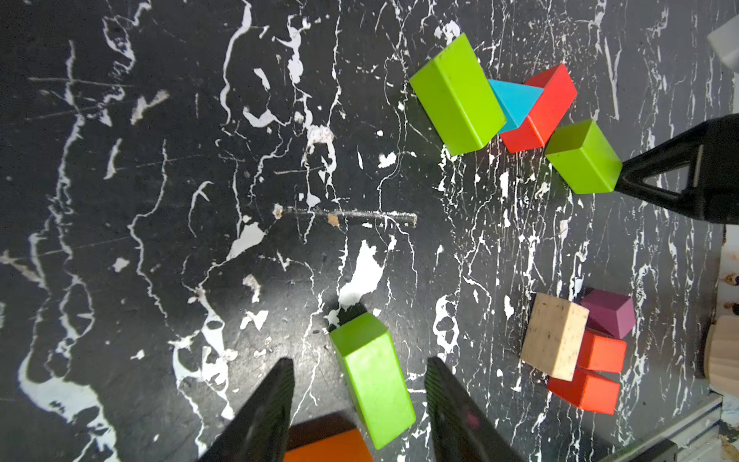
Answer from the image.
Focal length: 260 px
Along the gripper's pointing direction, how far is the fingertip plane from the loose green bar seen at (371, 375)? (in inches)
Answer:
1.2 inches.
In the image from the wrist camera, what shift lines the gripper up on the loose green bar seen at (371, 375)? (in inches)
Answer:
Right by 0.2 inches; down by 1.7 inches.
